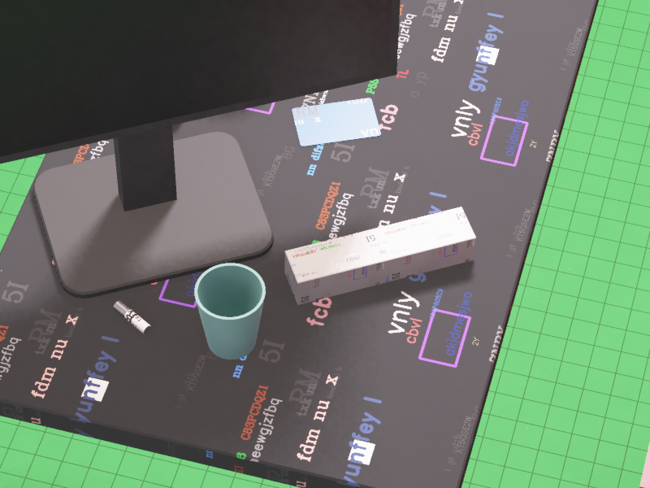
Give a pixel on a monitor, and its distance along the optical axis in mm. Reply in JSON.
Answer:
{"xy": [136, 103], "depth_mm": 2230}

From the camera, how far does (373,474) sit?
7.161 feet

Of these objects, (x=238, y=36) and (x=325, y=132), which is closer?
(x=238, y=36)

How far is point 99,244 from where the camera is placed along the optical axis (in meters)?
2.338

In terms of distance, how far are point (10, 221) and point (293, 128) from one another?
1187 mm

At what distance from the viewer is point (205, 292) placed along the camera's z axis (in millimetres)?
2240

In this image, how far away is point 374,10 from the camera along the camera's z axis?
2.230 m

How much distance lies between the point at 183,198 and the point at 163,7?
290 mm

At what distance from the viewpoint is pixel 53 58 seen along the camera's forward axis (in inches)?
84.56

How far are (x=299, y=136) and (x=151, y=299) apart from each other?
0.850 feet

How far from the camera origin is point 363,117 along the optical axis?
2.458 metres

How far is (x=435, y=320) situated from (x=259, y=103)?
274 mm

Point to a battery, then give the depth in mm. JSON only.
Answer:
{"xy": [132, 317], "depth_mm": 2281}

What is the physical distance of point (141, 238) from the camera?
7.685ft

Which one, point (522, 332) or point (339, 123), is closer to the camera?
point (339, 123)

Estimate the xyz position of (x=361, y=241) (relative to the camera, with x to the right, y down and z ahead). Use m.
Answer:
(0.036, -0.002, 2.308)

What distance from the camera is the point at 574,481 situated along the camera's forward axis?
3264mm

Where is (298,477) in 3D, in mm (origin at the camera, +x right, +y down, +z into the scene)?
(-25, 220, 2193)

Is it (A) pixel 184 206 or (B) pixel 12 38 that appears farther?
(A) pixel 184 206
